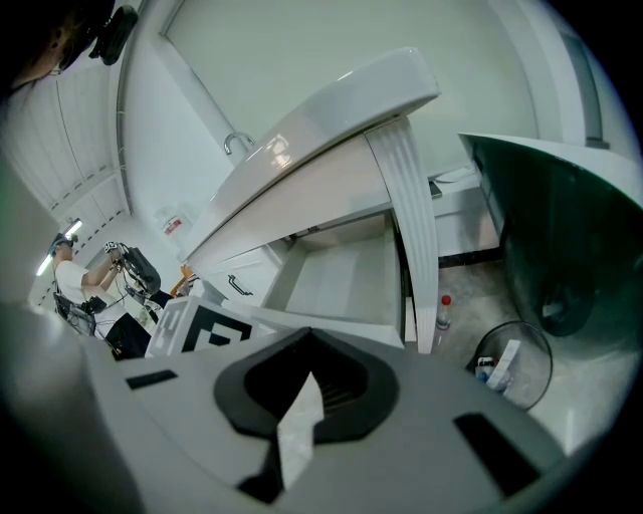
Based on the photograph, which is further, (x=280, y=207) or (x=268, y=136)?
(x=280, y=207)

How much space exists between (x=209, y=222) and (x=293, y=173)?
229 millimetres

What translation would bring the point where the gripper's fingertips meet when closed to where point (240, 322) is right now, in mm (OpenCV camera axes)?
(-65, 8, 20)

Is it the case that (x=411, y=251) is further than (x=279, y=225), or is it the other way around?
(x=279, y=225)

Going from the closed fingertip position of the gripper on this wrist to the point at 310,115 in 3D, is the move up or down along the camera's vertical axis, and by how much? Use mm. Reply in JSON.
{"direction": "up", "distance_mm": 183}

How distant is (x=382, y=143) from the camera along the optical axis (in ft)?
0.43

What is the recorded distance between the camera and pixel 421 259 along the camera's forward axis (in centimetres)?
21.3

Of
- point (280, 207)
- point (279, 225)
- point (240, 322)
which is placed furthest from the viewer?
point (279, 225)

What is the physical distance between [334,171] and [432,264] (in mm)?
207

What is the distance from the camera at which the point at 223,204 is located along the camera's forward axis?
234 mm

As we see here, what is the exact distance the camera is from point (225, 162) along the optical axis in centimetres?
70.1

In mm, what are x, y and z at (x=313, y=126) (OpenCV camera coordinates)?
(-3, -122, 116)

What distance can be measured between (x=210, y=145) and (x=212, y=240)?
2.328ft

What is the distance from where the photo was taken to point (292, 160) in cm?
14.7

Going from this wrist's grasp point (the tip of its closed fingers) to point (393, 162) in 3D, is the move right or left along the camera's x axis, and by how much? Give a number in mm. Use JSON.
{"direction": "right", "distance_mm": 90}

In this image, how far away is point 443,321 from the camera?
0.45 m

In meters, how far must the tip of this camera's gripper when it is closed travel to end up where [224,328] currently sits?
0.07

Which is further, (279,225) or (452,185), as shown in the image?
(452,185)

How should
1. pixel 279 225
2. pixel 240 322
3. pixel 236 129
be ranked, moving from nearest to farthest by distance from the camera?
pixel 240 322, pixel 279 225, pixel 236 129

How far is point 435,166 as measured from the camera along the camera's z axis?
0.53m

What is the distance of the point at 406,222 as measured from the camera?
0.18 metres

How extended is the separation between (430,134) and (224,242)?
2.906 ft

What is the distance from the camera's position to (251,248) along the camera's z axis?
34.9cm

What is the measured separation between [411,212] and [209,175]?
114.5cm

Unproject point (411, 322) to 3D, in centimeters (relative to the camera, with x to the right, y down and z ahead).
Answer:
(25.3, 17.6, 35.3)

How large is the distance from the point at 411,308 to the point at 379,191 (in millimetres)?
287

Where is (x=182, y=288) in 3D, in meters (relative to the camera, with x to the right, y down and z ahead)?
(-1.695, 0.391, 1.515)
